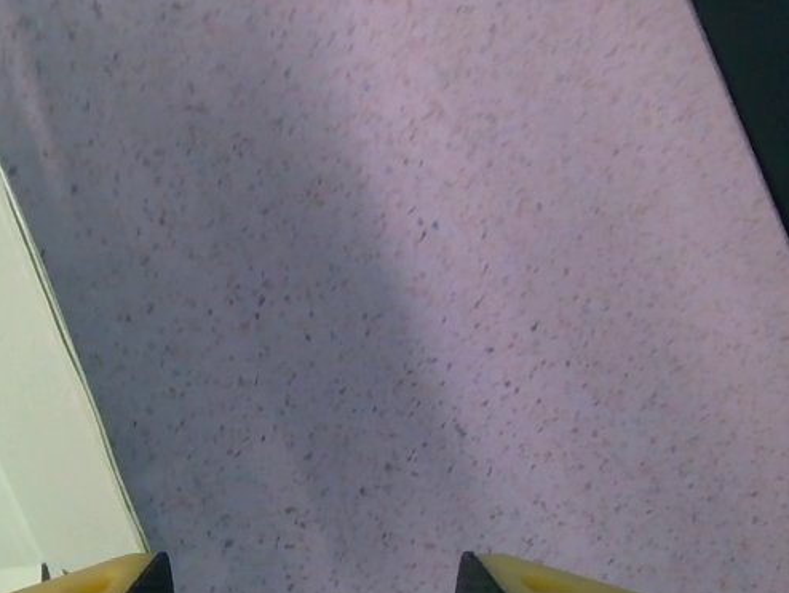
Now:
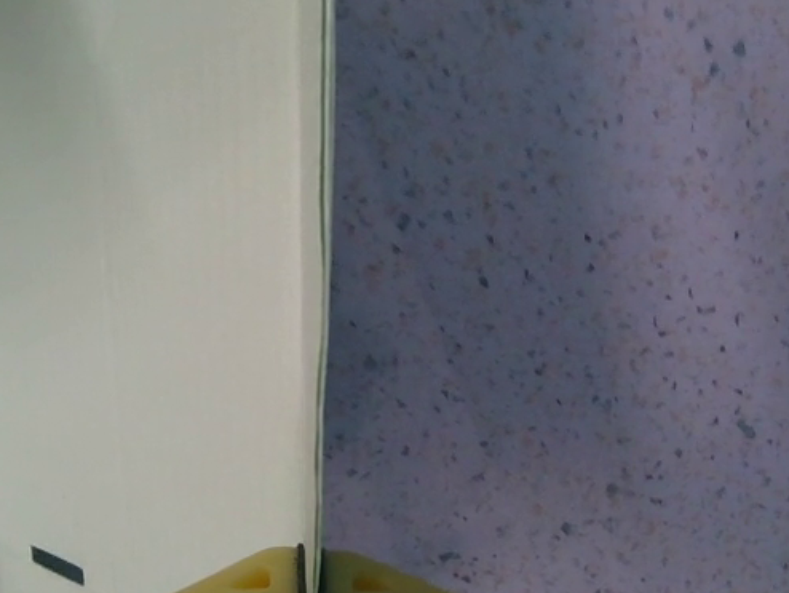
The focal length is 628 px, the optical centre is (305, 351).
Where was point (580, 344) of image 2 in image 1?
[364, 376]
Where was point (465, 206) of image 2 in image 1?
[296, 294]
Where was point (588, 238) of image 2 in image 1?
[365, 316]
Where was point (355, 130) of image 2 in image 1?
[234, 248]
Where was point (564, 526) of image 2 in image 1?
[361, 490]
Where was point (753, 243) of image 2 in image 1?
[452, 325]
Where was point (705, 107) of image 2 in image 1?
[421, 252]
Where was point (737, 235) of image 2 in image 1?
[444, 320]
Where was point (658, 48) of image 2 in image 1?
[395, 221]
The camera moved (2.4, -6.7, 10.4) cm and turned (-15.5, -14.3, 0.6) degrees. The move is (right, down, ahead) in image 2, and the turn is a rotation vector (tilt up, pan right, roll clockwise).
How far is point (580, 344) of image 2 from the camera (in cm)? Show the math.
In image 1: (364, 376)
Lens distortion: small
With the camera's turn undone = (364, 376) rotated by (15.5, 14.3, -0.6) degrees = (534, 197)
Disparity in y = 197 − 344 = -147 px
Pixels from centre = 197 − 351 = -154 px
Depth = (focal length × move down − pixels from centre × move ahead) / disparity = (628 × (-6.7) − (-154) × 10.4) / (-147) = (-4207.6 − (-1601.6)) / (-147) = -2606 / (-147) = 17.7 cm
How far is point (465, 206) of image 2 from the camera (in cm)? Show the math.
In image 1: (296, 294)
Lens distortion: small
With the camera's turn undone = (296, 294) rotated by (15.5, 14.3, -0.6) degrees = (460, 108)
Disparity in y = 108 − 206 = -98 px
Pixels from centre = 108 − 351 = -243 px
Depth = (focal length × move down − pixels from centre × move ahead) / disparity = (628 × (-6.7) − (-243) × 10.4) / (-98) = (-4207.6 − (-2527.2)) / (-98) = -1680.4 / (-98) = 17.1 cm
